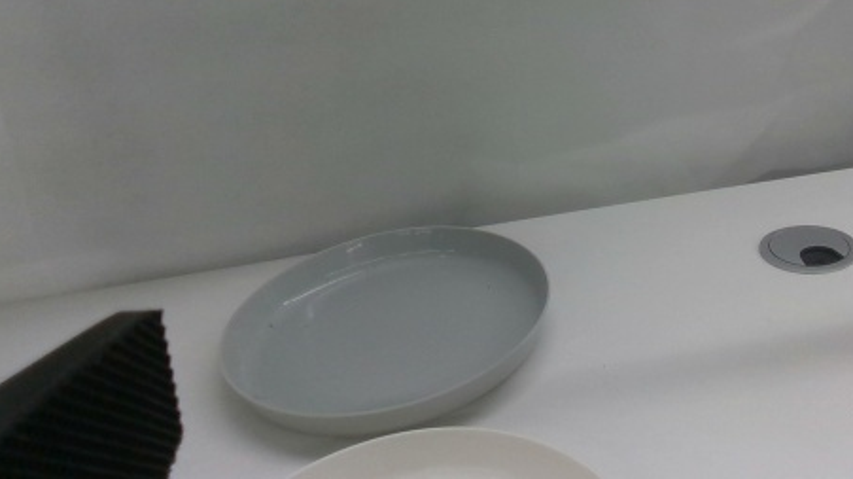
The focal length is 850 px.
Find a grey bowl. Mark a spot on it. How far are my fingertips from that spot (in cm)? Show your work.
Where the fingertips would meet: pixel (545, 364), depth: about 11.9 cm
Grey bowl: pixel (388, 322), depth: about 50.6 cm
Ahead = object depth - fingertip depth = 50.6 - 11.9 = 38.7 cm
Right of the fingertips: about -7.1 cm
Down from the fingertips: about 7.8 cm
Distance = sqrt(ahead^2 + right^2 + down^2) = sqrt(38.7^2 + (-7.1)^2 + 7.8^2) = 40.1 cm
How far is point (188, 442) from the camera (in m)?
0.431
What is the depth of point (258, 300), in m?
0.527
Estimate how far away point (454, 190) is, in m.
0.625
